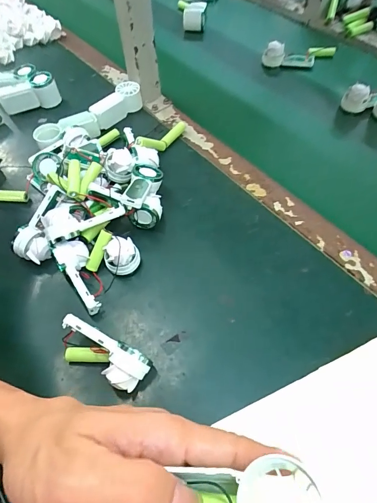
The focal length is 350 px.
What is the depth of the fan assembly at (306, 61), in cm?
60.9
